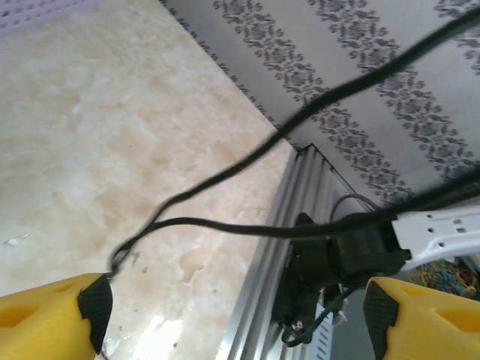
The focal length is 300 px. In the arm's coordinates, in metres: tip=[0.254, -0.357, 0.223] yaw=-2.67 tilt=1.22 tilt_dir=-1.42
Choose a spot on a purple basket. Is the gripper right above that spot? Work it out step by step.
Purple basket: at (20, 14)
Where the gripper would land: (57, 352)
Gap right in the picture ≈ -0.141 m
Gap up in the picture ≈ 0.275 m
Picture right, in the arm's axes = (cos(yaw), sin(yaw)) = (cos(-2.67), sin(-2.67)) = (-0.891, -0.454)
Picture up, in the arm's axes = (-sin(yaw), cos(yaw)) = (0.454, -0.891)
Move = gap right * picture right + gap up * picture up = -0.141 * (-0.891, -0.454) + 0.275 * (0.454, -0.891) = (0.250, -0.181) m
Target = tip + move = (0.254, -0.357) + (0.250, -0.181) = (0.504, -0.538) m
Distance to move = sqrt(0.250^2 + (-0.181)^2) = 0.309 m
Lined up (within 0.02 m)? 0.309 >= 0.02, so no
